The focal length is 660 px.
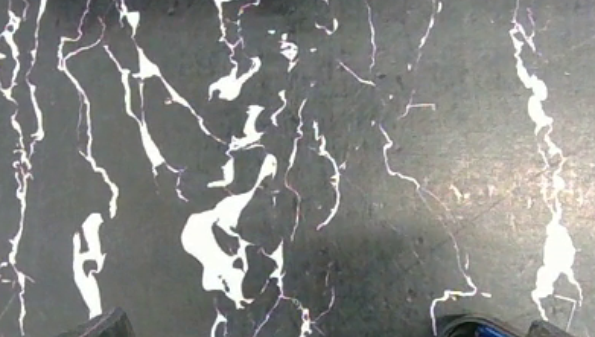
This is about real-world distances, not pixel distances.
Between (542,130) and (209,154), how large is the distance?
4.88 inches

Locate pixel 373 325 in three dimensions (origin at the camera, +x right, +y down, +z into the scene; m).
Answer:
(0.028, 0.058, 0.239)

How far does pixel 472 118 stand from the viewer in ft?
0.788

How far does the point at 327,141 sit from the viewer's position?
24.9 cm

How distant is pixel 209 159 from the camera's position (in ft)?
0.844

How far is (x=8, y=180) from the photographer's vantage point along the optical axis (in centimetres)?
27.2

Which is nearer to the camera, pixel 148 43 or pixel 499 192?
pixel 499 192

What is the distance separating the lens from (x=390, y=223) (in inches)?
9.52

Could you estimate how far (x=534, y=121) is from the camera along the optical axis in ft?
0.774

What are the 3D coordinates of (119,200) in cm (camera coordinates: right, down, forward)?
(-6.9, 1.3, 26.2)

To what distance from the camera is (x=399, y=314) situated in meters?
0.237

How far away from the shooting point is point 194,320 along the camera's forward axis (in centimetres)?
25.2

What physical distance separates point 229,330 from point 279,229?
0.142 feet

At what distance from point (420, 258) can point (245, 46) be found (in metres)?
0.104

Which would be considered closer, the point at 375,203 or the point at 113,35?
the point at 375,203

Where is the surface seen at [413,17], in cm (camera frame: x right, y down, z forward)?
(4.3, -5.5, 24.8)

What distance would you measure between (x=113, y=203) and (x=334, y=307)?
96 millimetres

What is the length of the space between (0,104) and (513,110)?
0.201 meters

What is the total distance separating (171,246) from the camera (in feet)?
0.841

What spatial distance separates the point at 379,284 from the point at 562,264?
0.216ft

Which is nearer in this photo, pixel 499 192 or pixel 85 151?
pixel 499 192
